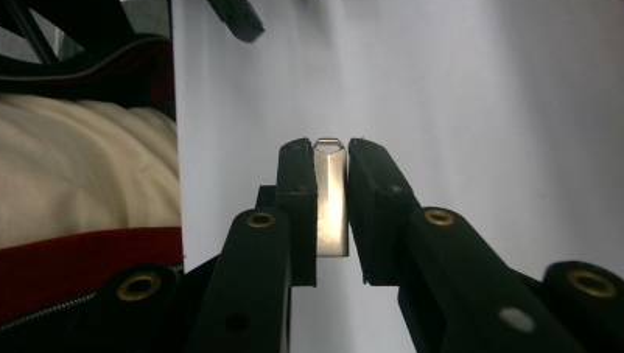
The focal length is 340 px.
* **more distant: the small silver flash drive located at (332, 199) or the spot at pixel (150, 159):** spot at pixel (150, 159)
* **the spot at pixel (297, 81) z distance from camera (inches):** 10.4
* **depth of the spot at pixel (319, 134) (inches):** 9.8
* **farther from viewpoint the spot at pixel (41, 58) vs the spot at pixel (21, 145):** spot at pixel (41, 58)
